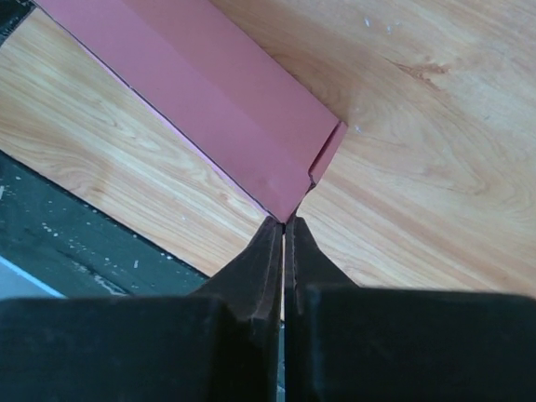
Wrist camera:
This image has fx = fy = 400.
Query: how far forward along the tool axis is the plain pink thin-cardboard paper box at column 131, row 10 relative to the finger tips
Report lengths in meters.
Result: ~0.054 meters
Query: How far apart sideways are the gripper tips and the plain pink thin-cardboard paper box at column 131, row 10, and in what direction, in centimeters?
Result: 4.8 centimeters left
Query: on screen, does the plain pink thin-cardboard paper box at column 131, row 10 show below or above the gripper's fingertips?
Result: above
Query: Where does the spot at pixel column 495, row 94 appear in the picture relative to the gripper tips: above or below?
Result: above
